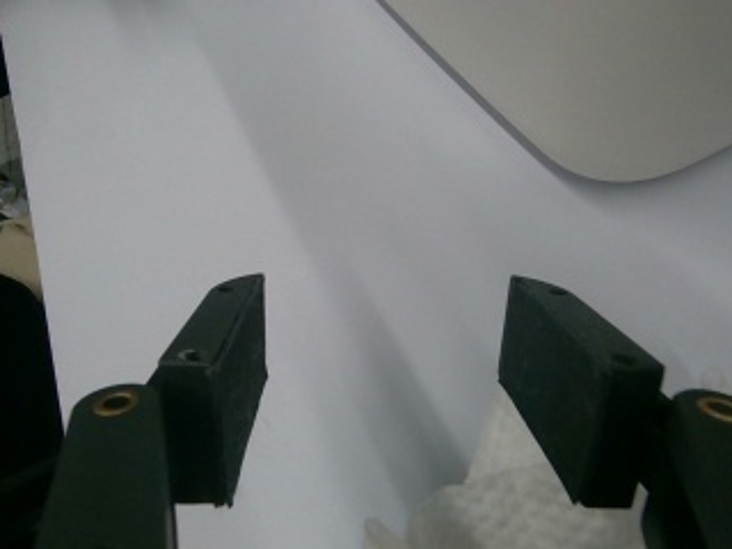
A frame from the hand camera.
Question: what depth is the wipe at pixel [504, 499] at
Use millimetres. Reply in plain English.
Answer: Maybe 119 mm.

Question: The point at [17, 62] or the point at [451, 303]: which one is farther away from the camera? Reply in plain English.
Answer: the point at [17, 62]

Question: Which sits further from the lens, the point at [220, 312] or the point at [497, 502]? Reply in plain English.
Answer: I'd go with the point at [497, 502].

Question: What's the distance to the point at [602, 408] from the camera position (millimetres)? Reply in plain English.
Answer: About 71 mm from the camera.

